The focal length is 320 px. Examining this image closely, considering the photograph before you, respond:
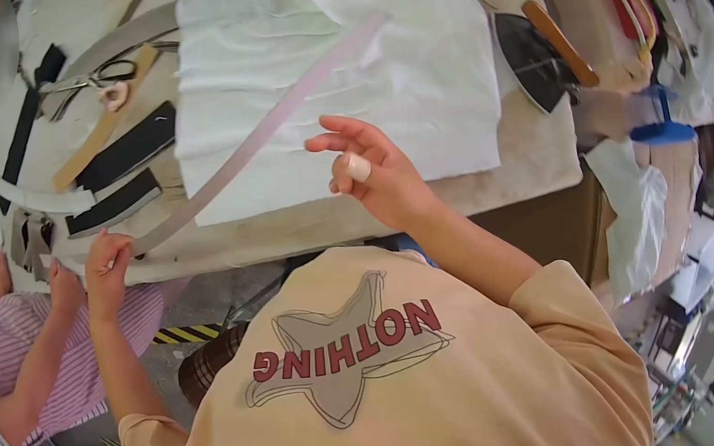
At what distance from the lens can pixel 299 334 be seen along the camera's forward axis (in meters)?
0.276

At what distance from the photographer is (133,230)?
0.478 metres

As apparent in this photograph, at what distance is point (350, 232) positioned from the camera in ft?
1.756

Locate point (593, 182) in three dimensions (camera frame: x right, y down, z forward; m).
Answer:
(0.598, -0.087, 0.642)

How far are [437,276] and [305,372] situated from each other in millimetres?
147

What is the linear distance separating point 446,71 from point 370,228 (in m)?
0.287

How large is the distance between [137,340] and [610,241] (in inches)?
53.85

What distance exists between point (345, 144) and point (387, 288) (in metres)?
0.149

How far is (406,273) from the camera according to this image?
11.61 inches

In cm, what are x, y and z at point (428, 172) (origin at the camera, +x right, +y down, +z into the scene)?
(11.6, -8.1, 50.6)

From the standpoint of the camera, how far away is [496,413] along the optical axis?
0.158 metres

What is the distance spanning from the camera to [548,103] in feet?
1.603

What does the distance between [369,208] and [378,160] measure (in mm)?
61

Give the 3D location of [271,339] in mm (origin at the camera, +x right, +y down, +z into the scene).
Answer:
(-79, 110, 277)

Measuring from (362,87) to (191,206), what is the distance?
0.973 feet

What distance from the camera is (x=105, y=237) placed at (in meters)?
0.336

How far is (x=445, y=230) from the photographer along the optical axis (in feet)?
1.018

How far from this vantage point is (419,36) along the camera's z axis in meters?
0.424
